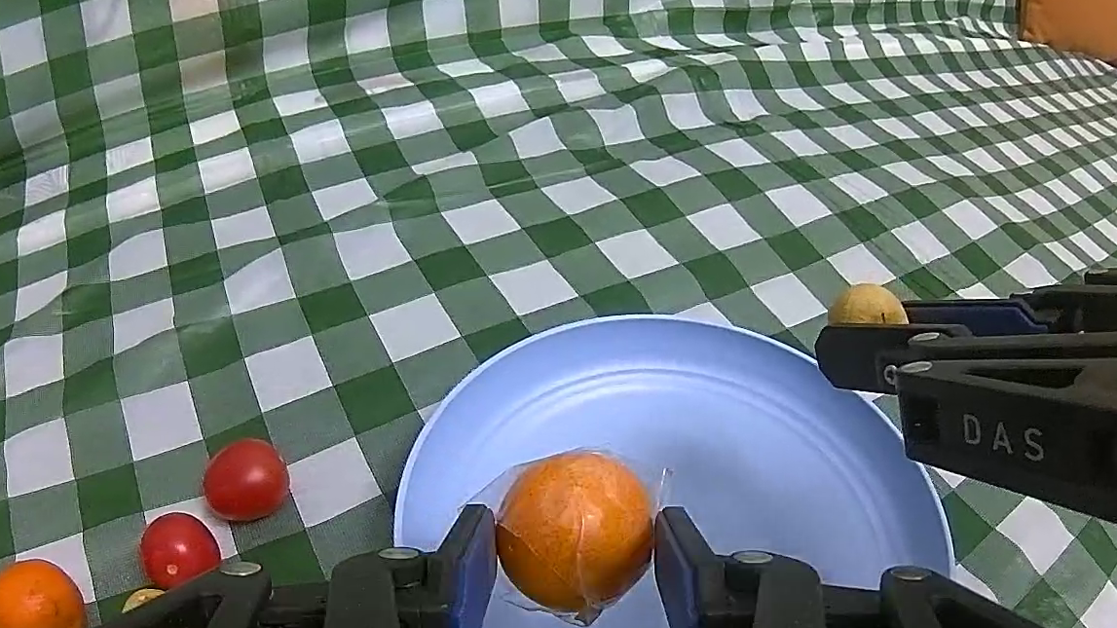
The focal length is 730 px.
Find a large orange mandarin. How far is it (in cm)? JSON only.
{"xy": [575, 526], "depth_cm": 14.4}
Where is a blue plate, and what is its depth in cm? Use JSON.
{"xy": [774, 461], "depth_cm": 28.9}
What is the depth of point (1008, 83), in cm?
69.0
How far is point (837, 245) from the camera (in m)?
0.414
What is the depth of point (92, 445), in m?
0.257
